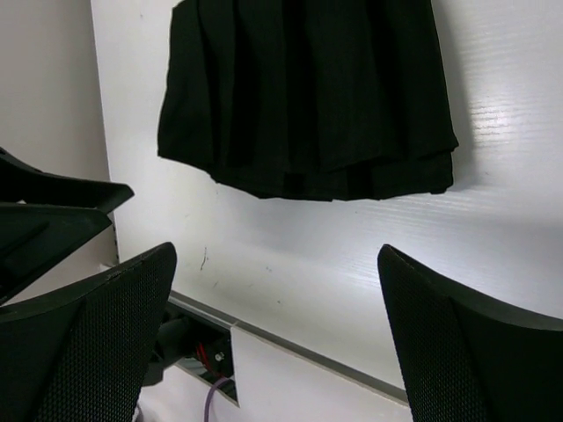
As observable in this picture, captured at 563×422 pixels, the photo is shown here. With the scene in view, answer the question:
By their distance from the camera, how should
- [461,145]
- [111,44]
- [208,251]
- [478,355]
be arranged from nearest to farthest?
[478,355], [461,145], [208,251], [111,44]

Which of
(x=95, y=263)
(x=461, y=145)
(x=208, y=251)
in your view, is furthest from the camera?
(x=95, y=263)

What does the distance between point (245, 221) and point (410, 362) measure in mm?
324

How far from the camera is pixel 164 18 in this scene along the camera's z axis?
1.508ft

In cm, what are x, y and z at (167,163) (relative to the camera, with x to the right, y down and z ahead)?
(-17.9, -6.5, 50.6)

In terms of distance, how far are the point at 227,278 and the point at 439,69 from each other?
34.7 cm

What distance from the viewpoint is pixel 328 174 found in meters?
0.292

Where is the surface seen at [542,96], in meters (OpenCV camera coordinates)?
(0.166, -0.074, 0.224)

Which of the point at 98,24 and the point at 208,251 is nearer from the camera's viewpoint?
the point at 208,251

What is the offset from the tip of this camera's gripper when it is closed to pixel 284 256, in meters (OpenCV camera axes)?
(0.000, 0.035, 0.239)

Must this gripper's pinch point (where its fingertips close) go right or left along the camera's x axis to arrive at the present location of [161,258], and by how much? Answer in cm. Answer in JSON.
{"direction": "left", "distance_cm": 4.4}

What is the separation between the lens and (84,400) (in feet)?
0.278

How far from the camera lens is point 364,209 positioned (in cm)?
31.8

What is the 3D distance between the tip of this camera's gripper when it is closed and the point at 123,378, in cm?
7.1

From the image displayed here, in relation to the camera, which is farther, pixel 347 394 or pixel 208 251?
pixel 208 251

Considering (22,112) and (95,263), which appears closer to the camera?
(22,112)

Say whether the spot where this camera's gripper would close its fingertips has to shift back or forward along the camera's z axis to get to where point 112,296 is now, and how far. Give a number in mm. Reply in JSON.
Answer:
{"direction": "back", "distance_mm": 52}

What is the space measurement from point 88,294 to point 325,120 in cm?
22.8

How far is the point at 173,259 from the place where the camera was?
0.152 meters

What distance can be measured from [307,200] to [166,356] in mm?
306

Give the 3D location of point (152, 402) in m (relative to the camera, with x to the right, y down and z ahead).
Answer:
(-0.262, 0.372, 0.655)

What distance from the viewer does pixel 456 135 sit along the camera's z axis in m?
0.260

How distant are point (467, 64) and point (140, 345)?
269 mm

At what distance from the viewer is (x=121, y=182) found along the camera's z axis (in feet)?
1.996

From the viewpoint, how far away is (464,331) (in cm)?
7.6

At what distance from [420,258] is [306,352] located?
180 mm

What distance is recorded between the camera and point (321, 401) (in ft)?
1.247
